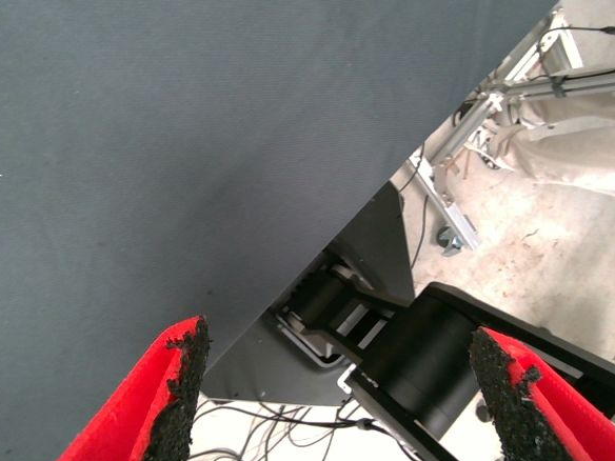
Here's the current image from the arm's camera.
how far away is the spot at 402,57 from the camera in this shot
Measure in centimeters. 22.4 cm
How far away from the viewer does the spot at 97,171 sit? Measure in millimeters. 170 mm
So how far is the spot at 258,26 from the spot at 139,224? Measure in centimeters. 10.5 cm
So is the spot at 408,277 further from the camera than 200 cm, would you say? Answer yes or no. no
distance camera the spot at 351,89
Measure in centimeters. 21.4 cm
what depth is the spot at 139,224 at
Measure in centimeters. 18.1 cm
